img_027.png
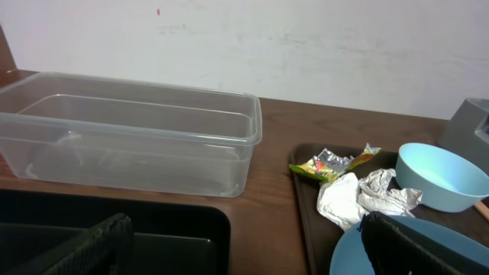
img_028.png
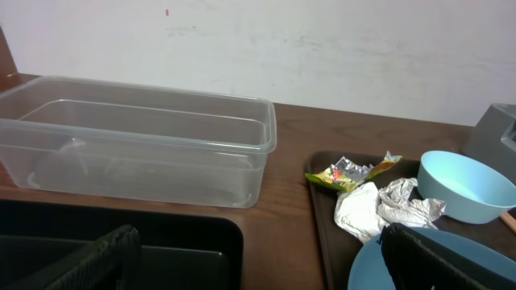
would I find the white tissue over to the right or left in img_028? right
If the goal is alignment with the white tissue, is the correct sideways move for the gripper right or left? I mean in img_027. right
